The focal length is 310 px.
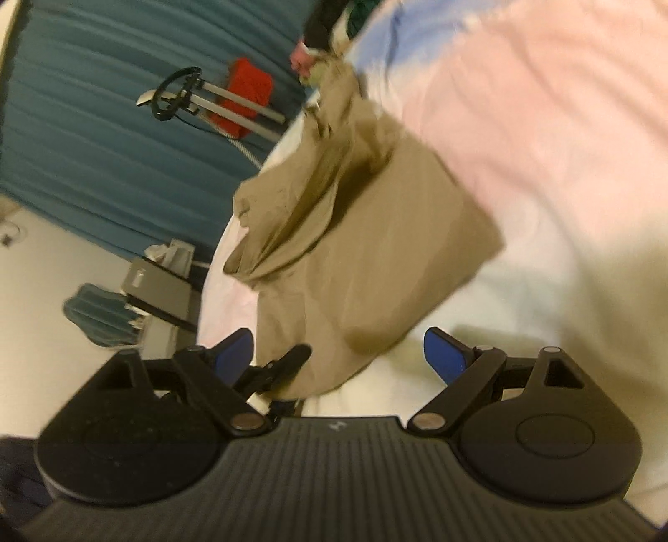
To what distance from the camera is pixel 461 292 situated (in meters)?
0.178

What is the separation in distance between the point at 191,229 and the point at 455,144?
1.898 m

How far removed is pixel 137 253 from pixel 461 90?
7.129 feet

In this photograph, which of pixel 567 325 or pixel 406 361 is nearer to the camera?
pixel 567 325

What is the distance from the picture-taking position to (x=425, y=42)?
0.300m

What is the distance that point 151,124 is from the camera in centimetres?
132.5

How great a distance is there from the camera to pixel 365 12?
80.8cm

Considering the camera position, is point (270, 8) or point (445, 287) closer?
point (445, 287)

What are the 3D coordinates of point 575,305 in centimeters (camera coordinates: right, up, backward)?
(11.4, -2.1, -11.6)

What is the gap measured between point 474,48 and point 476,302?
0.248 meters

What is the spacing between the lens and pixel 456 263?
17.6cm

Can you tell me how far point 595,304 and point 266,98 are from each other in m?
1.266

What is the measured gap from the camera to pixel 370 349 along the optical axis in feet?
0.674

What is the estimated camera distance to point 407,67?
31.6cm

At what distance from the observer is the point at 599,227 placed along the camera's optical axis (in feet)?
0.373

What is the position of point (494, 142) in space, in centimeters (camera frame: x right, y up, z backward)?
(11.1, 8.6, -19.1)

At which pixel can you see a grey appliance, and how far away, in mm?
(159, 288), 1296 mm

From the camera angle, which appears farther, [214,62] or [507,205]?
[214,62]

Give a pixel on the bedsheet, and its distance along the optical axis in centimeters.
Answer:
[564,167], 13.9 centimeters
